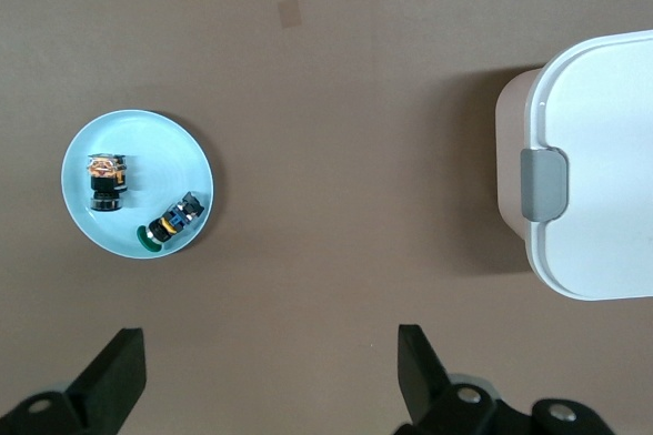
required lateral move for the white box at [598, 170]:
right
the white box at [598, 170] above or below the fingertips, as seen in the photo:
above
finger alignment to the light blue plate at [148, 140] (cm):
left 17.6; up 7.1
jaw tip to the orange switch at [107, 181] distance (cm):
40.6
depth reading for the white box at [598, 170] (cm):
36.7
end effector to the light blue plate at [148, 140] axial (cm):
36.5
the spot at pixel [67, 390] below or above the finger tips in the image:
below
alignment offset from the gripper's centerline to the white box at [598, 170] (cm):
right 26.5; up 4.7
